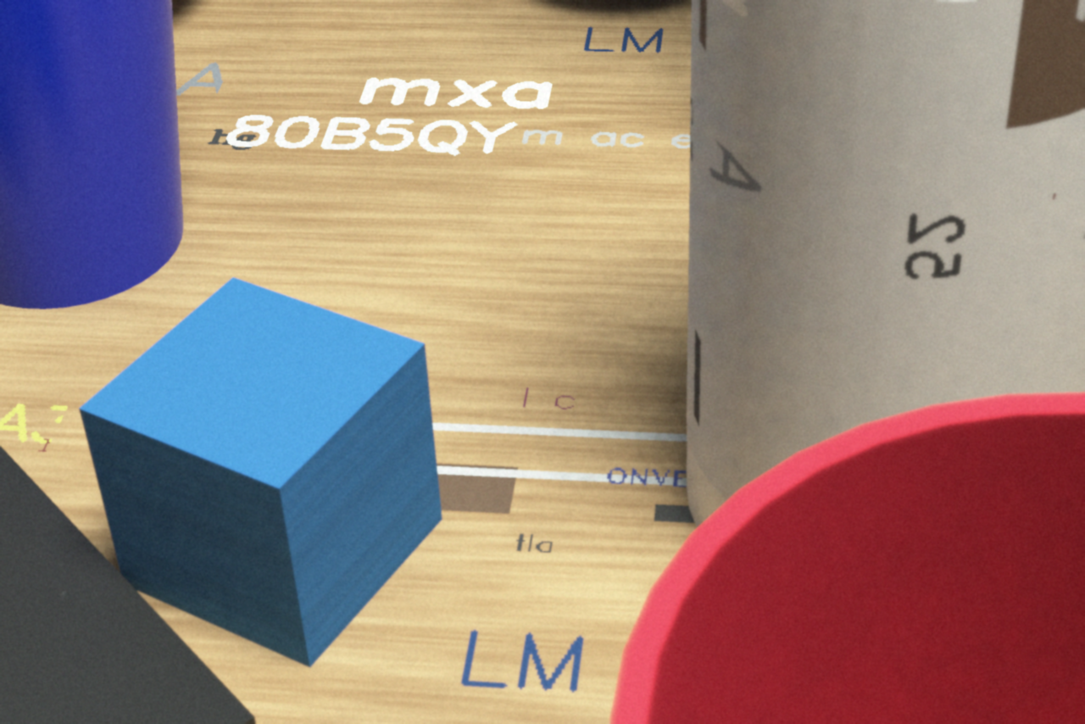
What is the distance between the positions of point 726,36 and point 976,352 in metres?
0.06

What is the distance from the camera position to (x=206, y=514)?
294mm

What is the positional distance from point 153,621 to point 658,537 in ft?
0.28

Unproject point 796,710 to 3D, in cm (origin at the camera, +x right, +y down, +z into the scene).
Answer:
(2.7, 3.7, 20.1)

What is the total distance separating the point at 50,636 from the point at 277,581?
0.04 metres

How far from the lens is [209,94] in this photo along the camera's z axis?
1.467 ft

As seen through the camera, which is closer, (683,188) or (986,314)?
(986,314)

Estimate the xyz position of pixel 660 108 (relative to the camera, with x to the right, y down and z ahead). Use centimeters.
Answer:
(2.7, -5.8, 43.4)

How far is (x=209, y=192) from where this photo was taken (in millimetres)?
414

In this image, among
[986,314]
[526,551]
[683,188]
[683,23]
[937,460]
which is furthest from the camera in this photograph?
[683,23]

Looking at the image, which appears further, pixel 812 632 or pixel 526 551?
pixel 526 551

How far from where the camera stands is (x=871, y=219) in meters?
0.26

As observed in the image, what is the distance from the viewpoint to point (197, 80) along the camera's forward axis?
452mm

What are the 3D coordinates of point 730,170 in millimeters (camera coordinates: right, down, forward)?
(27, -27, 271)

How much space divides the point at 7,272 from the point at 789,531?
0.24 meters

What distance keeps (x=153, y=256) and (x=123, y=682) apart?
11.8cm

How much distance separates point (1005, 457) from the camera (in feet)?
0.62

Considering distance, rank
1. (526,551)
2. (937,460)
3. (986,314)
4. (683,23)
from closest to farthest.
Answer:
(937,460), (986,314), (526,551), (683,23)

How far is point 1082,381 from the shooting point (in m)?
0.29

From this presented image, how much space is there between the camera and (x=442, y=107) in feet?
1.44

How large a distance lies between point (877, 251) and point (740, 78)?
0.100 feet

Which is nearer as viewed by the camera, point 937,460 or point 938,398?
point 937,460

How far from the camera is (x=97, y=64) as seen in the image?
34.9 centimetres
